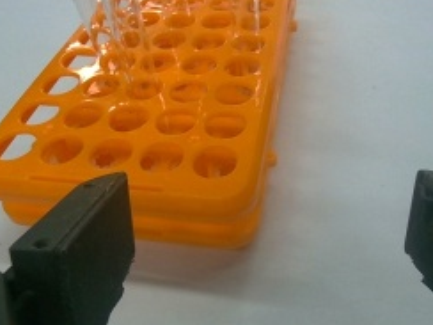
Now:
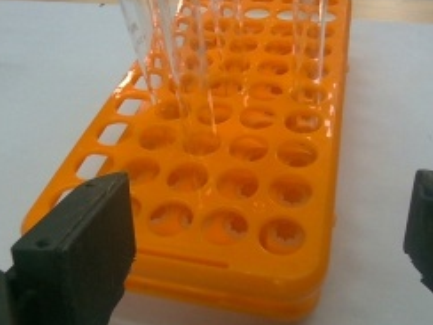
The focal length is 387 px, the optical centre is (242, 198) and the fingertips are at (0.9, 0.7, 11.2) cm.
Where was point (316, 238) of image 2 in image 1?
[247, 163]
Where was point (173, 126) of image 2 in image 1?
[116, 76]
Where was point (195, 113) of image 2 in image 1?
[138, 64]
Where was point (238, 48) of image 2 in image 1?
[184, 4]
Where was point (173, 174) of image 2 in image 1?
[114, 117]
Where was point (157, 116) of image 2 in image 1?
[101, 68]
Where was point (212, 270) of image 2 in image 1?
[146, 195]
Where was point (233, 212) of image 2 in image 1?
[169, 145]
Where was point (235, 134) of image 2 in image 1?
[175, 79]
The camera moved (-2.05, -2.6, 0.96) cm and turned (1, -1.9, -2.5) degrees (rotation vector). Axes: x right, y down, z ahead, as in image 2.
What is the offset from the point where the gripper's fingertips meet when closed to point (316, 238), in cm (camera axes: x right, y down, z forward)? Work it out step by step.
Match in image 1: (247, 163)
Lens distortion: small
Without the rotation = (247, 163) rotated by (-1, 1.9, 2.5) degrees = (261, 170)
Shift in y = 170 − 238 = -68 px
Pixels from centre = 170 − 198 = -28 px
Depth = (focal length × move down − pixels from centre × move ahead) ÷ shift = (387 × (-2.6) − (-28) × 0.96) ÷ (-68) = (-1006.2 − (-26.88)) ÷ (-68) = -979.32 ÷ (-68) = 14.4 cm
Right of the camera = (x − centre x) × depth ÷ focal length = (316 − 242) × 14.4 ÷ 387 = 2.8 cm
Down from the camera = (y − centre y) × depth ÷ focal length = (238 − 198) × 14.4 ÷ 387 = 1.5 cm
From the fingertips = (right, down, depth) − fingertips = (2.8, 1.5, 14.4) − (0.9, 0.7, 11.2) = (1.9, 0.8, 3.2) cm
If I closed now, would that point be between the fingertips? no
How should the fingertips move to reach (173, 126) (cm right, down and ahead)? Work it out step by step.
Match in image 1: (116, 76)
Lens distortion: small
Without the rotation = (116, 76) rotated by (-1, 1.9, 2.5) degrees = (136, 80)
Shift in y = 80 − 126 = -46 px
Pixels from centre = 80 − 198 = -118 px
Depth = (focal length × move down − pixels from centre × move ahead) ÷ shift = (387 × (-2.6) − (-118) × 0.96) ÷ (-46) = (-1006.2 − (-113.28)) ÷ (-46) = -892.92 ÷ (-46) = 19.4 cm
Right of the camera = (x − centre x) × depth ÷ focal length = (173 − 242) × 19.4 ÷ 387 = -3.5 cm
Down from the camera = (y − centre y) × depth ÷ focal length = (126 − 198) × 19.4 ÷ 387 = -3.6 cm
From the fingertips = (right, down, depth) − fingertips = (-3.5, -3.6, 19.4) − (0.9, 0.7, 11.2) = (-4.4, -4.3, 8.2) cm
If I closed now, would that point be between the fingertips? no
